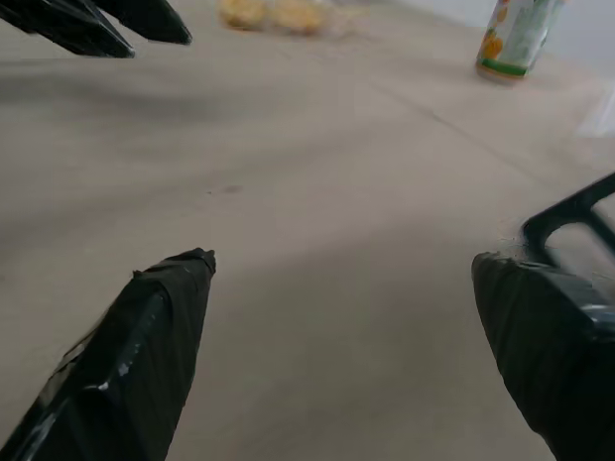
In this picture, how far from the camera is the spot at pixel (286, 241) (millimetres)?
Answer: Approximately 179 millimetres.
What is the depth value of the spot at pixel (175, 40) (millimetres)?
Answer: Approximately 240 millimetres.
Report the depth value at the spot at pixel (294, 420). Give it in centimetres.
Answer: Approximately 10.6 centimetres.
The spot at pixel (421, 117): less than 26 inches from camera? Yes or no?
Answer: Yes.
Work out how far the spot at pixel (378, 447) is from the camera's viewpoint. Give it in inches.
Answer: Approximately 3.8 inches.
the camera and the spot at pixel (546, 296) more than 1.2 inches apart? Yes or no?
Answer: Yes.
